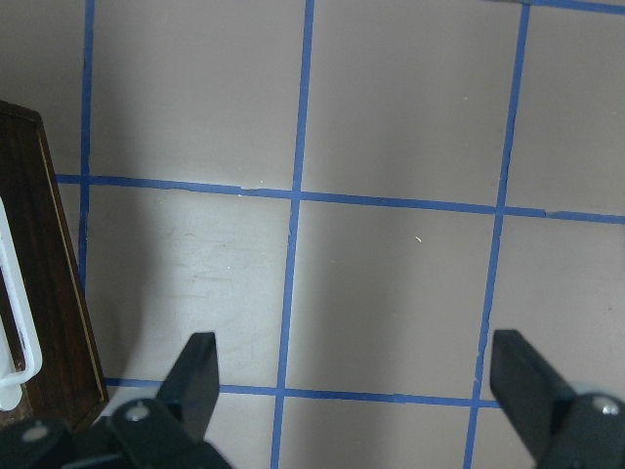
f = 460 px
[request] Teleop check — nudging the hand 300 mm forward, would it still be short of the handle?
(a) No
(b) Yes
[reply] (a) No
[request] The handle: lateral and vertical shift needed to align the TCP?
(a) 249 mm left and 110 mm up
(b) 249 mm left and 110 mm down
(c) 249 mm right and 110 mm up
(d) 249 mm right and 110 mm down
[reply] (b) 249 mm left and 110 mm down
